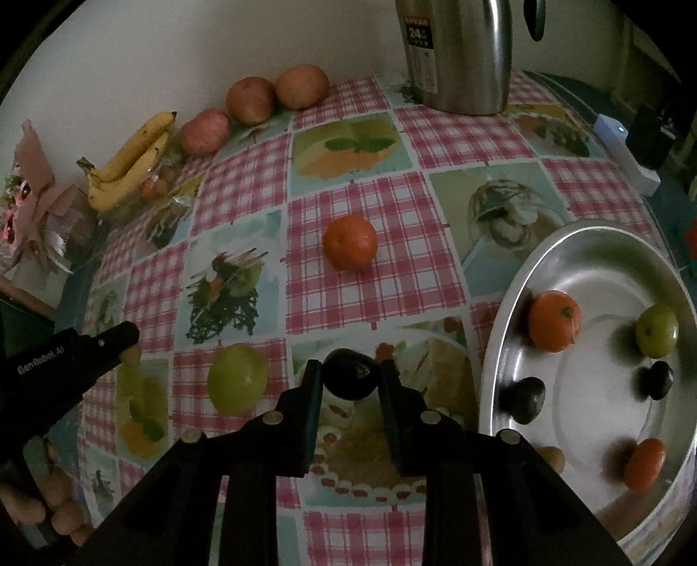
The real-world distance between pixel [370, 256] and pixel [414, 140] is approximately 145mm.
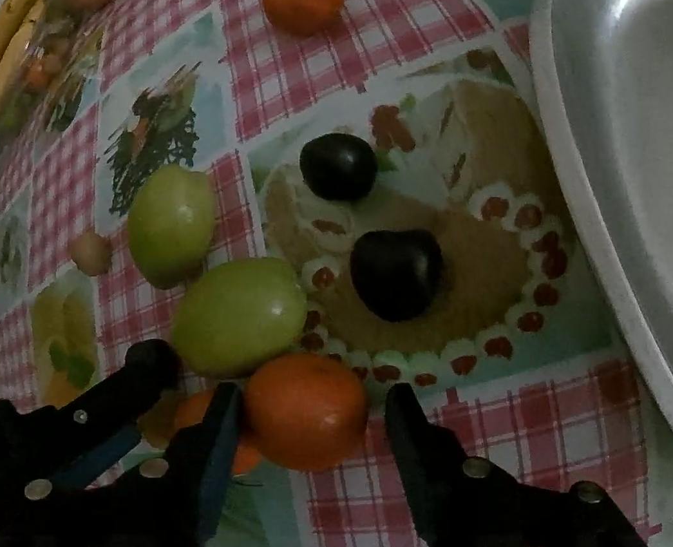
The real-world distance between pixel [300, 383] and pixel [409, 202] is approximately 70mm.
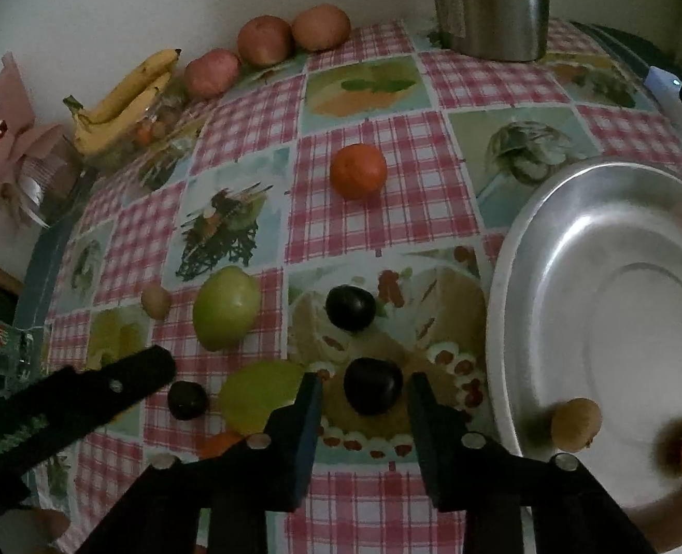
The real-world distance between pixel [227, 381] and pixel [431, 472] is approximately 111mm.
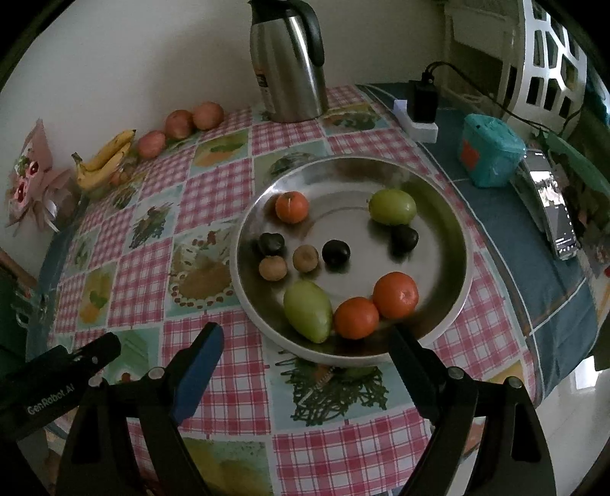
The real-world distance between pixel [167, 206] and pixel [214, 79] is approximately 343mm.
